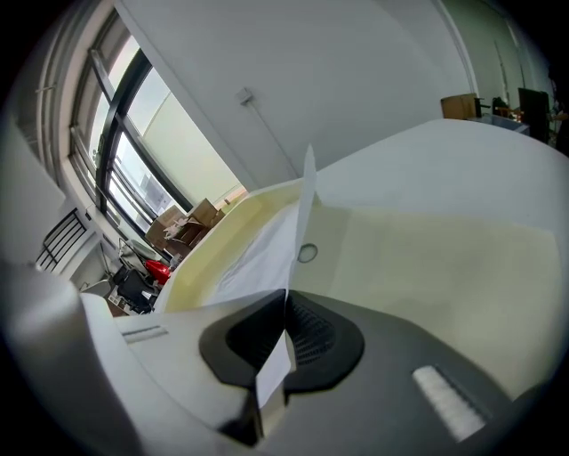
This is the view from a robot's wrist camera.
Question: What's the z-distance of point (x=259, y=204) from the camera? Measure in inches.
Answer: 12.7 inches.

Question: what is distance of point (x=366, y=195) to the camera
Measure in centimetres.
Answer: 18.5 centimetres.

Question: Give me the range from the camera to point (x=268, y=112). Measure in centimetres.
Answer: 66.0 centimetres.

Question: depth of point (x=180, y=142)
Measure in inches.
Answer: 39.9 inches.

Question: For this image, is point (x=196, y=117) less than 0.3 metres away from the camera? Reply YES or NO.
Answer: NO.

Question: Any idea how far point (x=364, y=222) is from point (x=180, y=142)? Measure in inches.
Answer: 65.3 inches.

